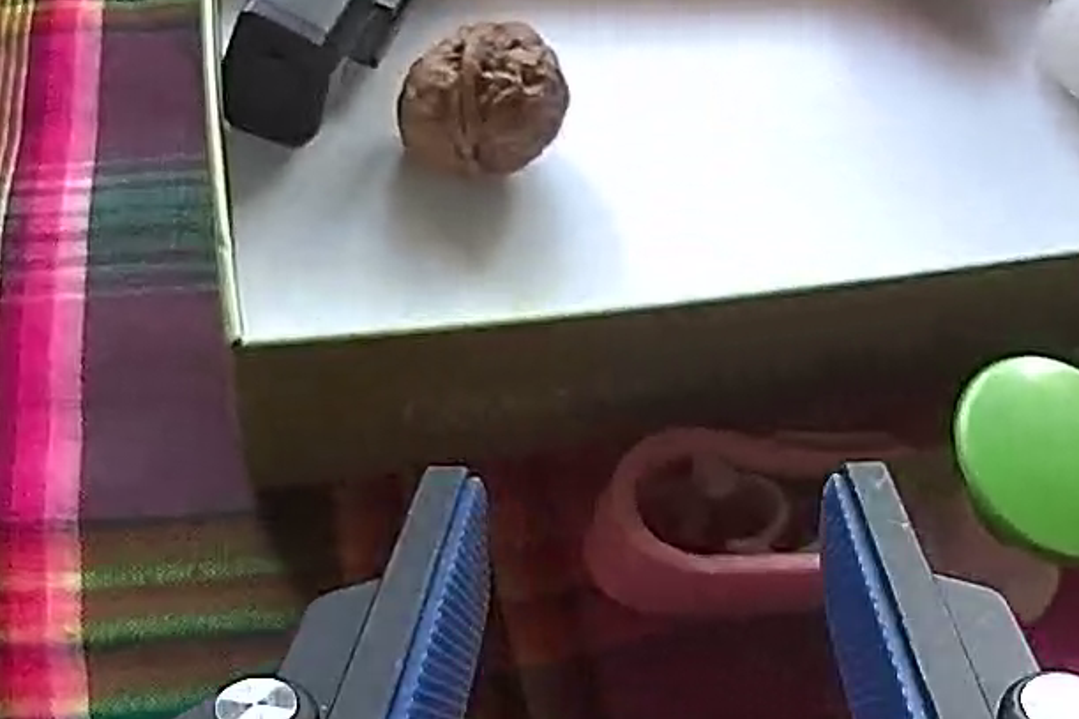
Suppose a haze effect is added that grows stronger toward the top of the picture; which of the round green cap located at (1051, 454) or the walnut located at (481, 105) looks hazier?

the walnut

In the camera's view, should the gripper head left or right to get from the round green cap located at (1051, 454) to the walnut?

left

If the photo were rotated 180 degrees, which side of the walnut would the round green cap located at (1051, 454) be on, left or right?

left

